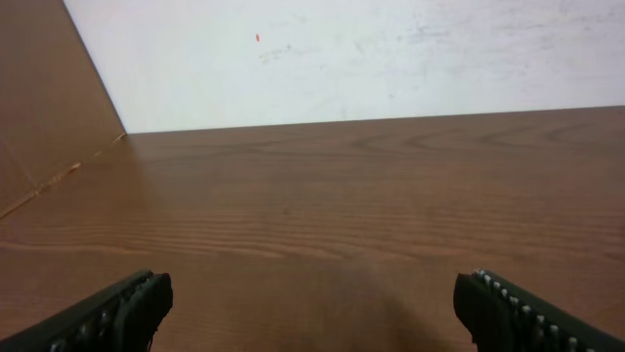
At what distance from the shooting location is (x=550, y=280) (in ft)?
0.90

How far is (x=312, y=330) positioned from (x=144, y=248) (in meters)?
0.23

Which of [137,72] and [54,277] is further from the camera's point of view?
[137,72]

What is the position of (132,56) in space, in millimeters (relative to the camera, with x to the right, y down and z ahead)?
(-354, -233, 610)

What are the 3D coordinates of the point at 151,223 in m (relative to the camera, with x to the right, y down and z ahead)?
(-0.215, 0.062, 0.416)

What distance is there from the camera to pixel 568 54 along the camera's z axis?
50.4 cm

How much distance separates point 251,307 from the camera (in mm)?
290

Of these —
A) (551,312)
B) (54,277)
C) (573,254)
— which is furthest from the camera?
(54,277)

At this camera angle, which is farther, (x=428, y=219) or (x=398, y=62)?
(x=398, y=62)

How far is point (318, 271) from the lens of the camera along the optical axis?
0.32 meters

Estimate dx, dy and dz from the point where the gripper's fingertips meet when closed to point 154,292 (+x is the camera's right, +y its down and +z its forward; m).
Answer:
(-0.042, -0.002, -0.010)

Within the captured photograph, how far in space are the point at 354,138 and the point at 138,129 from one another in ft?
1.60

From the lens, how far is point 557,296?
26.1 cm

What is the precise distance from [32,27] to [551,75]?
2.824ft

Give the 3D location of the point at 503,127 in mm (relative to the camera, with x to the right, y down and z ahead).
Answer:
(311, -80, 520)

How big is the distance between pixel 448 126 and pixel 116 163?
60.4cm

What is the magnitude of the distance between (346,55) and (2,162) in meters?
0.57

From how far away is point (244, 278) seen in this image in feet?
1.05

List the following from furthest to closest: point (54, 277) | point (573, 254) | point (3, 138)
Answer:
1. point (3, 138)
2. point (54, 277)
3. point (573, 254)

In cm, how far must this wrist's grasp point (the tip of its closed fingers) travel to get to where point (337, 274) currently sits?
22.3

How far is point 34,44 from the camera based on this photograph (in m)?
0.52

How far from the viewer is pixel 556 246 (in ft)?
1.00

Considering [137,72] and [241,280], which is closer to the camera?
[241,280]

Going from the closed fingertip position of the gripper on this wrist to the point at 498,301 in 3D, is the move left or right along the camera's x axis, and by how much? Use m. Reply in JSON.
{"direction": "right", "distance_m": 0.045}

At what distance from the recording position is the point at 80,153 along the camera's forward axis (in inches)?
23.58

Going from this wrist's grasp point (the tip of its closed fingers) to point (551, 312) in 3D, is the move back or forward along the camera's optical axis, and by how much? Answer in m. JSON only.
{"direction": "back", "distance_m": 0.027}

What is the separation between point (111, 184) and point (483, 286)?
577 mm
